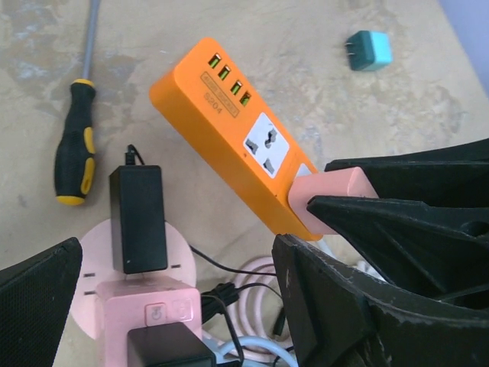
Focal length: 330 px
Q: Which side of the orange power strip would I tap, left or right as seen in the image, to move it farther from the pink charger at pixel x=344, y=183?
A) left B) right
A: B
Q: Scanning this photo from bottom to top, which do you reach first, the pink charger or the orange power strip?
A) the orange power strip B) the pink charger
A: B
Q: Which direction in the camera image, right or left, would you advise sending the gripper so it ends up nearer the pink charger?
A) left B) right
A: B
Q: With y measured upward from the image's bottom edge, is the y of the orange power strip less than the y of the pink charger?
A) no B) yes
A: A
